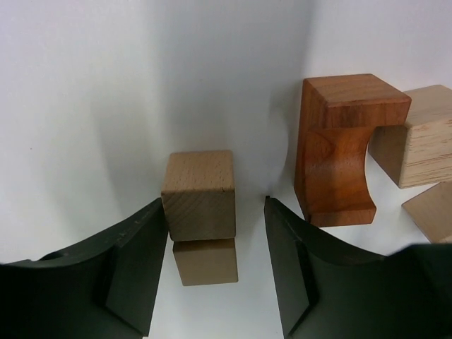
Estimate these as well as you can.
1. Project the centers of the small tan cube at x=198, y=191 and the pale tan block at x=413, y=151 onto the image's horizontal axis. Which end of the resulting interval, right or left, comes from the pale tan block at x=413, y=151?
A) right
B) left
A
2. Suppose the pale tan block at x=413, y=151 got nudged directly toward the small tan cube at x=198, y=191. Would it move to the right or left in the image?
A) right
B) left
B
